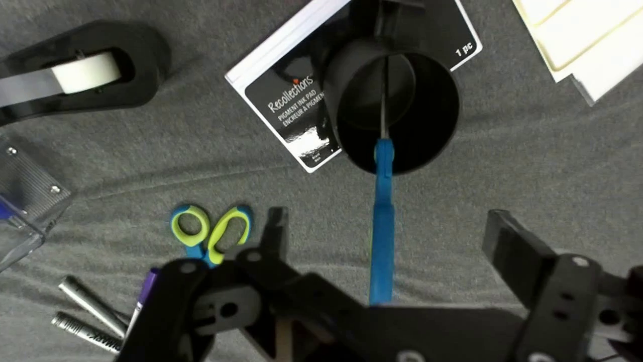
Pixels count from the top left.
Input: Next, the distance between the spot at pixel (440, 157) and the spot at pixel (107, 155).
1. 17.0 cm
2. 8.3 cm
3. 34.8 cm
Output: 3. 34.8 cm
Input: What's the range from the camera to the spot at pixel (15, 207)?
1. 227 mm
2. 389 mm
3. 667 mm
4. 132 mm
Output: 2. 389 mm
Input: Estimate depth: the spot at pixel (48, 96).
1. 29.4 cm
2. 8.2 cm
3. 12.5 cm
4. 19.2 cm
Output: 1. 29.4 cm
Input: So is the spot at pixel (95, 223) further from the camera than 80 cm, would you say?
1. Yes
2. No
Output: 2. No
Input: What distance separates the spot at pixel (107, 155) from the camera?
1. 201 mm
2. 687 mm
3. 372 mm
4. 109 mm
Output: 3. 372 mm
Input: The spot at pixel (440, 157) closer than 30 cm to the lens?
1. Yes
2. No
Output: 2. No
